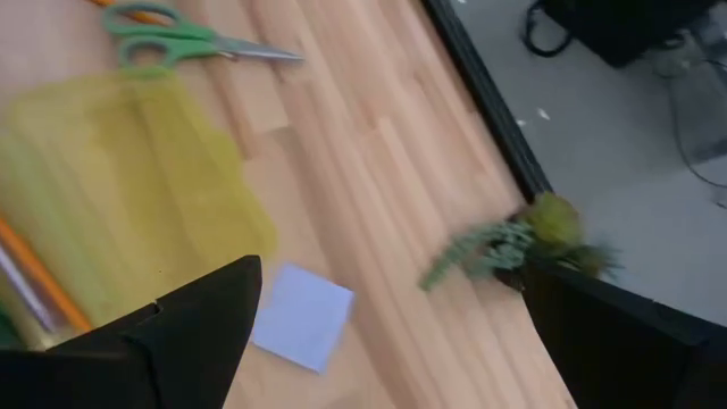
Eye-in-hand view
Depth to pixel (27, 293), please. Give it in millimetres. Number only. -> 277
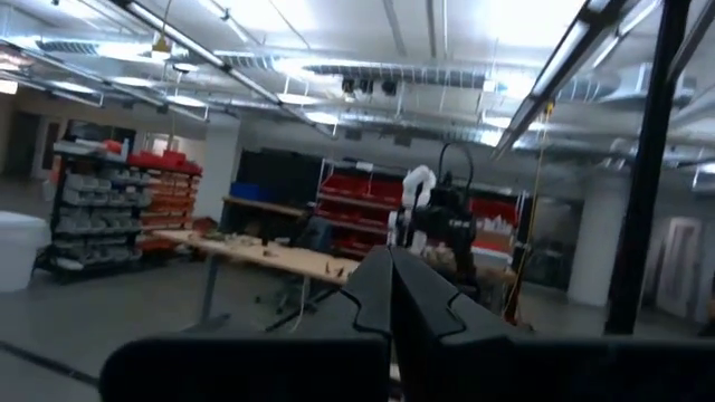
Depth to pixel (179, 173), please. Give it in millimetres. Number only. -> 4246
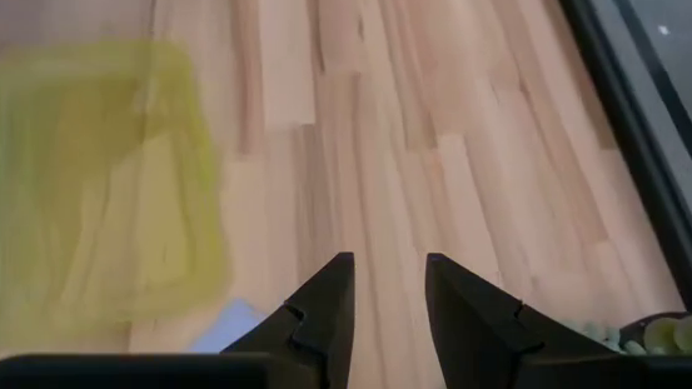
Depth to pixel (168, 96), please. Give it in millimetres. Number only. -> 334
